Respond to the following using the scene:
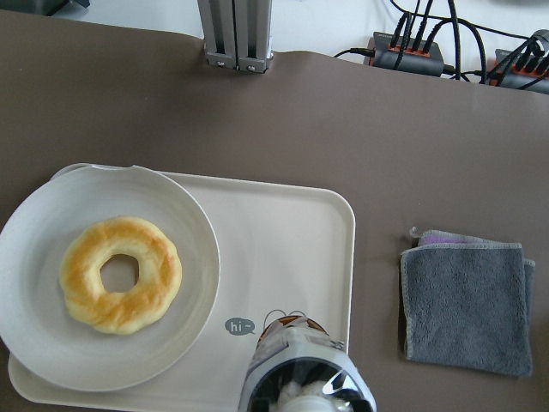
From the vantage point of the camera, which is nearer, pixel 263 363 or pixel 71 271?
pixel 263 363

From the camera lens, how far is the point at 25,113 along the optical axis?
41.2 cm

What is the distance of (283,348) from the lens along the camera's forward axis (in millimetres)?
200

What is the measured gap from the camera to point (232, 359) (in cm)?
37.5

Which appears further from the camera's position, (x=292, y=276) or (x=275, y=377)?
(x=292, y=276)

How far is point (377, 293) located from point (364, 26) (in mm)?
390

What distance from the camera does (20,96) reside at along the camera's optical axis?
0.415 meters

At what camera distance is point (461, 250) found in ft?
1.306

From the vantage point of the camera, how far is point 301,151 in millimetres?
419

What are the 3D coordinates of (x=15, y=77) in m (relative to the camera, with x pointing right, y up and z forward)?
(-0.275, 0.135, 0.419)

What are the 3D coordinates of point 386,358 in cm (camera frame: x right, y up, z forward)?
(10.7, -14.9, 38.4)

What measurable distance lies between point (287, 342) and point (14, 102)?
39.2 centimetres

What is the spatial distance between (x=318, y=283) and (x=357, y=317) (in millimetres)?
50

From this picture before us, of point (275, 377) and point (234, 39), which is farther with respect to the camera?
point (234, 39)

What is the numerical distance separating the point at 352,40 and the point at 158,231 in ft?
1.281

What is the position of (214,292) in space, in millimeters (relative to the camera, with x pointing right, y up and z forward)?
(-57, -81, 369)

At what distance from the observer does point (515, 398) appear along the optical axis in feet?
1.256

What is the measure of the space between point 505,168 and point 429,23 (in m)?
0.238

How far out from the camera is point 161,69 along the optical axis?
428 millimetres

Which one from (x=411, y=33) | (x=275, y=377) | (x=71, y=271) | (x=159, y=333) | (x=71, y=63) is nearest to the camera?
(x=275, y=377)

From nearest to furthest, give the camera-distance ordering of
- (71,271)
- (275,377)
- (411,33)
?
(275,377) → (71,271) → (411,33)

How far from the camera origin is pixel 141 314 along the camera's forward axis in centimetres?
35.0

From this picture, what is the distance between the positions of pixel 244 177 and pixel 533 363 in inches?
13.49
